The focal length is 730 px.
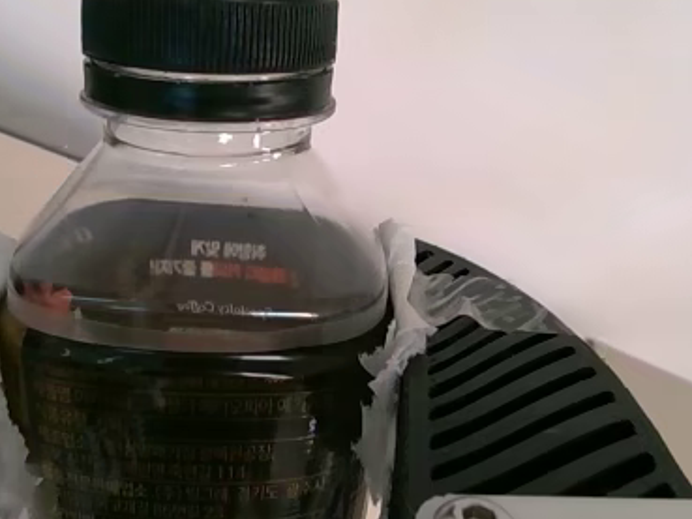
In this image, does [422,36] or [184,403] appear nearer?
[184,403]

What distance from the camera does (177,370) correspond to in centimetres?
8.9

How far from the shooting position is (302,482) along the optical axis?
0.326 feet

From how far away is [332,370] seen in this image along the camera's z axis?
0.313 ft

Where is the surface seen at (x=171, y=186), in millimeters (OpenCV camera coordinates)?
(-24, -10, 100)

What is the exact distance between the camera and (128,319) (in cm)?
9.0

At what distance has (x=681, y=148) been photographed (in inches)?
28.37

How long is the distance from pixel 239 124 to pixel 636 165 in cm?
70.5

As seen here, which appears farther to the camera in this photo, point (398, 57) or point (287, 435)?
point (398, 57)

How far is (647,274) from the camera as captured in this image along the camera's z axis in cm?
94.7

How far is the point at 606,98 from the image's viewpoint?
660 millimetres

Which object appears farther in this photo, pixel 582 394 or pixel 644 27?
pixel 644 27

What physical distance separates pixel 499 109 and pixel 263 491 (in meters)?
0.597

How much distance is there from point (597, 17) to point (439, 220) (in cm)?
27.0

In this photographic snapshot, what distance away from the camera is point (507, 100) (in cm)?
64.6

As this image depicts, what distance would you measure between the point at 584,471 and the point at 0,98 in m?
0.560

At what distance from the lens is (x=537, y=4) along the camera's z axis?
0.551 m

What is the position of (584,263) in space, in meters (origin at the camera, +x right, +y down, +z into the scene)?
(0.277, 0.004, 0.906)

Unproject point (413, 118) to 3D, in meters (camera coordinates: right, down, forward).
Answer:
(0.056, -0.121, 0.643)

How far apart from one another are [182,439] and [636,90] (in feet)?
2.110

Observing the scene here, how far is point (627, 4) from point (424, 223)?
0.294m
